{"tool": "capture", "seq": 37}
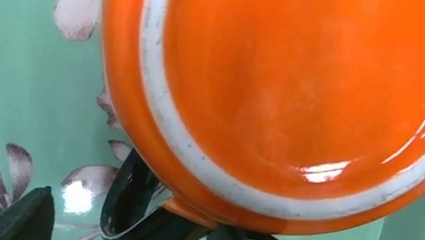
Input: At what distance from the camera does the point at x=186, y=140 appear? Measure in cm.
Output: 9.2 centimetres
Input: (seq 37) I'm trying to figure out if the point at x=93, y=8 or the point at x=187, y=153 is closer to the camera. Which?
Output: The point at x=187, y=153
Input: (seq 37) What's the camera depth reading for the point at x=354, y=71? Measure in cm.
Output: 9.9 centimetres
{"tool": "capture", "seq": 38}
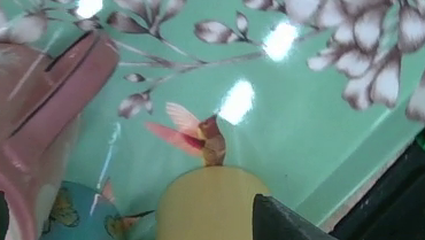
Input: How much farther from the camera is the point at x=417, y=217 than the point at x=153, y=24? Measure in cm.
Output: 6.5 centimetres
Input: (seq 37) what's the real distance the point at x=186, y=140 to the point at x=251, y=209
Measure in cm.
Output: 2.0 centimetres
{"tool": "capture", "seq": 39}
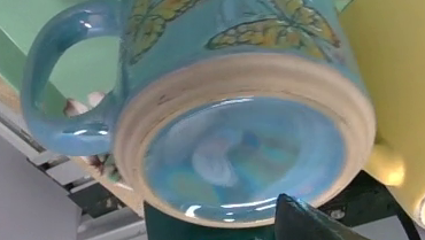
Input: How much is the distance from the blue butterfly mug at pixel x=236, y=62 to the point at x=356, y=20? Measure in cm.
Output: 13.2 centimetres
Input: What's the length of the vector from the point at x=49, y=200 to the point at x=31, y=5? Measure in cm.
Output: 19.9 centimetres
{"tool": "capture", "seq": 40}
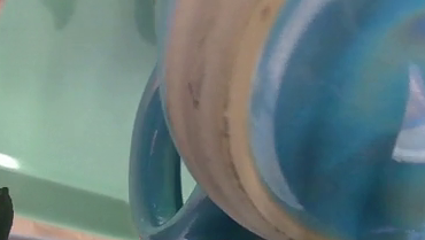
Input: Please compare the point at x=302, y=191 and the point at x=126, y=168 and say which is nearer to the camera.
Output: The point at x=302, y=191
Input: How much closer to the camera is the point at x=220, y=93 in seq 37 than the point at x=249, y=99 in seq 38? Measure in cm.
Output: 20.5 centimetres
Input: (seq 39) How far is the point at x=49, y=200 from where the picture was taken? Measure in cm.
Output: 39.2 centimetres
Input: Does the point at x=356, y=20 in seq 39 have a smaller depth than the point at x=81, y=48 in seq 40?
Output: No
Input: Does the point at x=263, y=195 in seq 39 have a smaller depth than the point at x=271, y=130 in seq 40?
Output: No
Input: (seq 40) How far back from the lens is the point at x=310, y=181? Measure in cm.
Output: 7.6 centimetres
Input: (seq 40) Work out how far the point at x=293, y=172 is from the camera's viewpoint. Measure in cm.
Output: 7.5 centimetres
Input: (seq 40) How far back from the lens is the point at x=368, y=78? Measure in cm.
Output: 6.8 centimetres
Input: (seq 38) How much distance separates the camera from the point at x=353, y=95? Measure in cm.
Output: 30.3 centimetres
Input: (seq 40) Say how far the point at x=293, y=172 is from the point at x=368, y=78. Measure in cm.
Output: 1.7 centimetres
